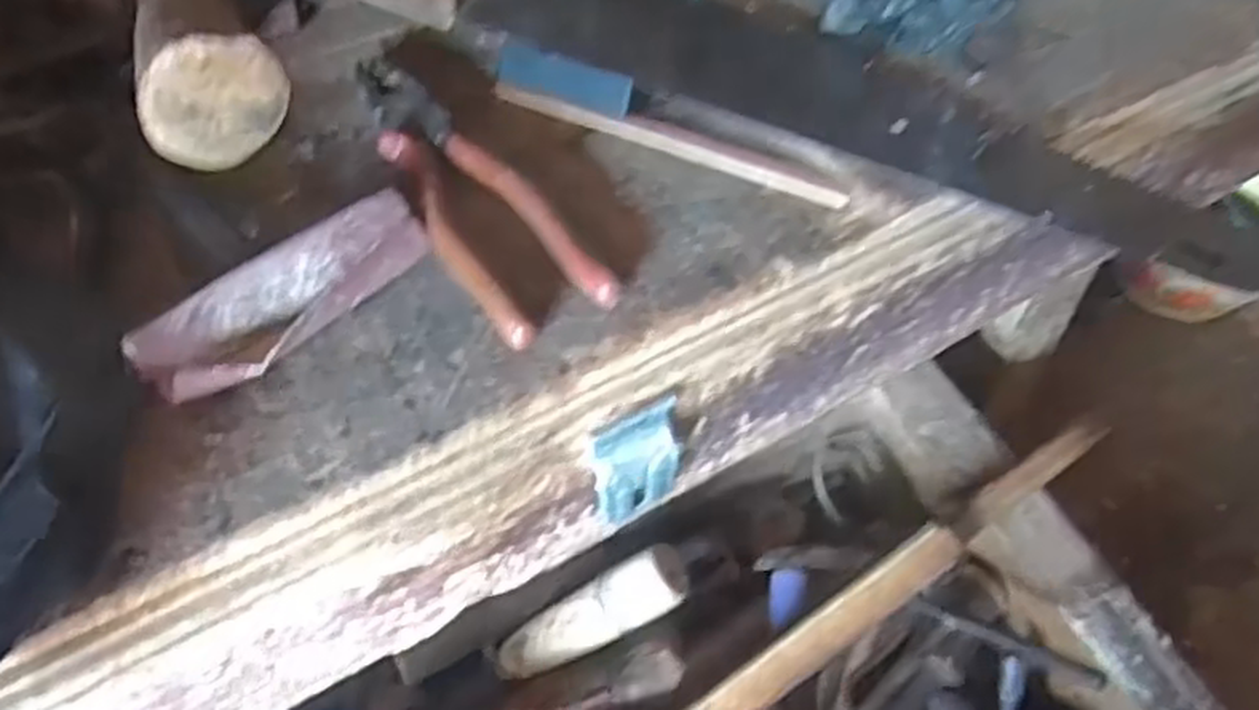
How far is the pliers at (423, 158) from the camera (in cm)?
40.1
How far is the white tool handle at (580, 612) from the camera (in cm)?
55.0
